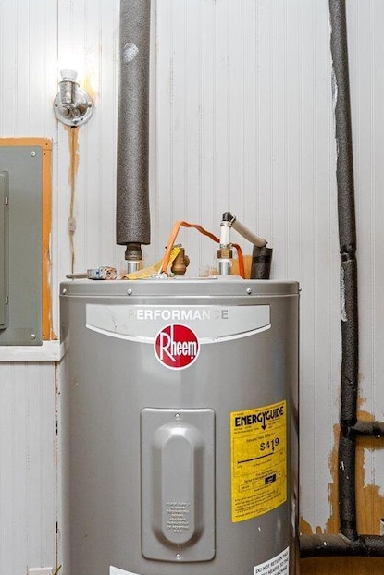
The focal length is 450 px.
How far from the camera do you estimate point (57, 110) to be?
3.58ft

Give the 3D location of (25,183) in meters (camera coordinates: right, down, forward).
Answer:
(-0.42, -0.26, 1.09)

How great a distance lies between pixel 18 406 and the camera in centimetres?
111

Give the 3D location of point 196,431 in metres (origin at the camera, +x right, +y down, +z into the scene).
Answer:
(0.01, 0.22, 0.70)

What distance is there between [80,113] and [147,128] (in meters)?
0.23

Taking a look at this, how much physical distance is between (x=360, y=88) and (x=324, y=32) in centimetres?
17

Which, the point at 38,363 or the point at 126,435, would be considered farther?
the point at 38,363

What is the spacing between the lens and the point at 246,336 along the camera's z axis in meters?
0.73

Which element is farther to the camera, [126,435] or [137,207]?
[137,207]

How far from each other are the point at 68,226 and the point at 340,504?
0.96 m

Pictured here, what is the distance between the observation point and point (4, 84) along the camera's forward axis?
109 cm

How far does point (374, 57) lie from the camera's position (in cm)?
118

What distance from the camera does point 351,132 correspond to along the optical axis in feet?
3.78

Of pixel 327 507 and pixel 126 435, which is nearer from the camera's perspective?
pixel 126 435

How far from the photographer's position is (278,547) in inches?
31.4

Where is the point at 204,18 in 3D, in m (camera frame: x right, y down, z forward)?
(0.03, -0.68, 1.13)

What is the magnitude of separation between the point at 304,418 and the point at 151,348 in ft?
2.08

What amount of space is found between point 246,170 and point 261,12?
401 mm

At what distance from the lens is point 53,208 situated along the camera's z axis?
3.66 feet

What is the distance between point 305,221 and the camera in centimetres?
117

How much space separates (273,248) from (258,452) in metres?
0.56

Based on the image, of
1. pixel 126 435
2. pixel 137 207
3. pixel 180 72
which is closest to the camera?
pixel 126 435

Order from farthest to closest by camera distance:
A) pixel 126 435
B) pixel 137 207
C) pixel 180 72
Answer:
pixel 180 72 → pixel 137 207 → pixel 126 435
